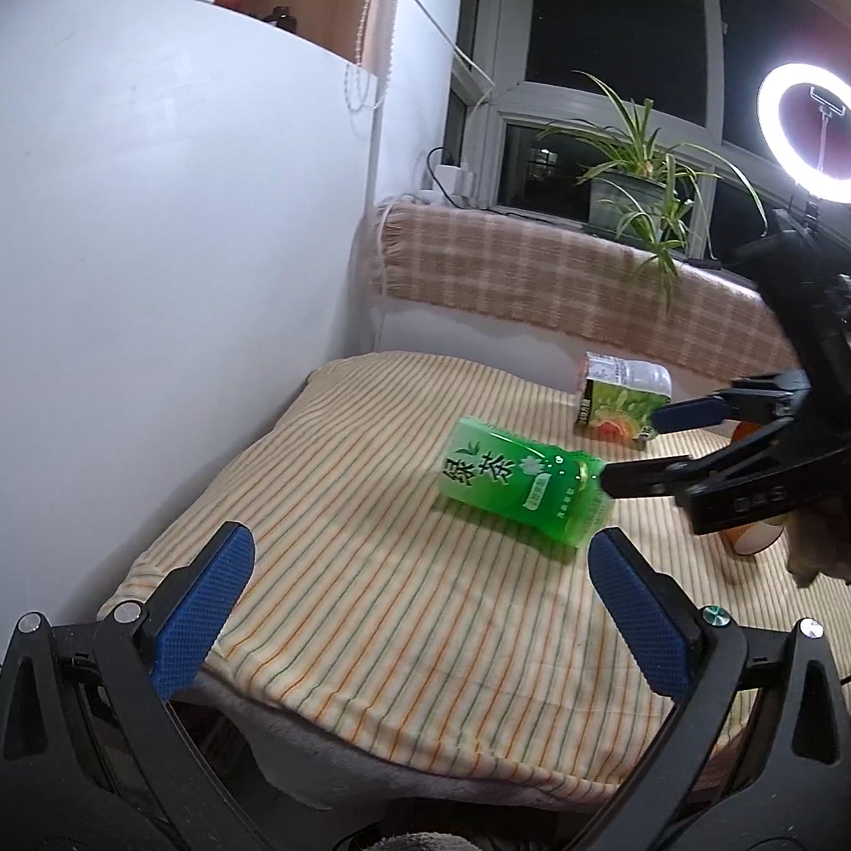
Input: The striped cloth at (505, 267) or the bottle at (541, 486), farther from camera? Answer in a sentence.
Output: Depth comparison of the striped cloth at (505, 267) and the bottle at (541, 486): the farther is the striped cloth.
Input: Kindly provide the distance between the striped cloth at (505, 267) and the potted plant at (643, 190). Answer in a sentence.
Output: The vector from the striped cloth at (505, 267) to the potted plant at (643, 190) has a length of 27 cm.
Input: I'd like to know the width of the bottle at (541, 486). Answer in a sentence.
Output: The bottle at (541, 486) measures 6 cm across.
